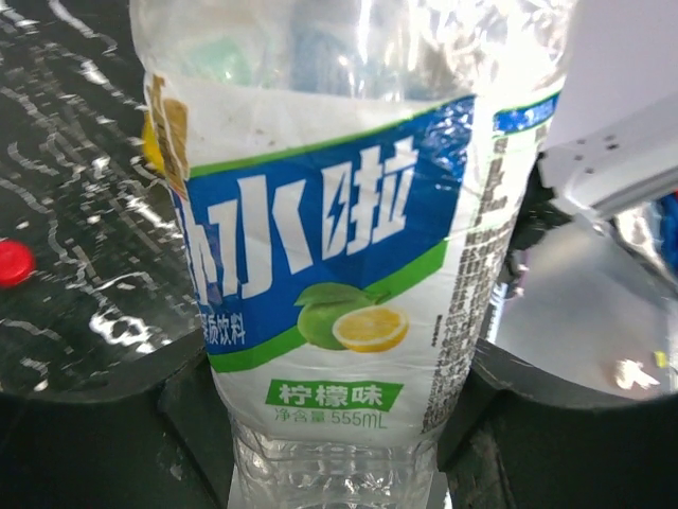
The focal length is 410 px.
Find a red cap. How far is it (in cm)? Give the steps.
Location: (17, 260)
Endpoints: (18, 242), (18, 284)
Size in the image = 284 - 242 = 42 px
Real size ~ 3.1 cm
Distance = focal length * real size / size in the image = 410 * 3.1 / 42 = 30.3 cm
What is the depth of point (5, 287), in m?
0.302
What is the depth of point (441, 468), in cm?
10.2
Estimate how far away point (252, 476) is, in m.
0.101
